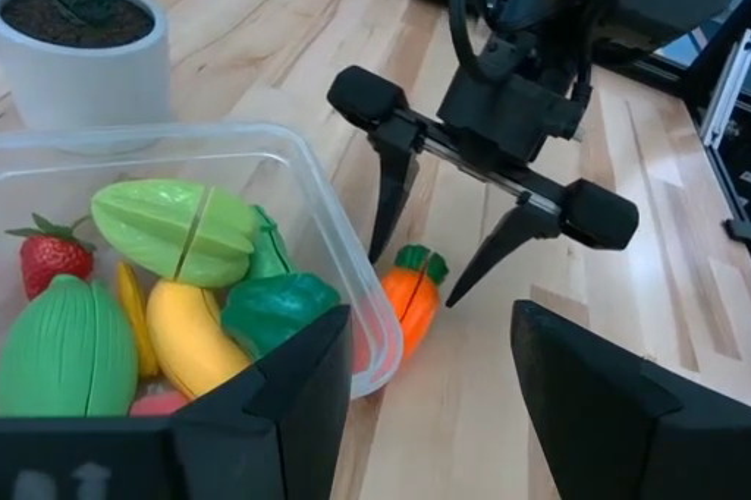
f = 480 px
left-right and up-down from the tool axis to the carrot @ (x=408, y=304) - Right: 0.1 inches, down: 2.7 inches.
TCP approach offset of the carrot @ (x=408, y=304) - 5.5 inches.
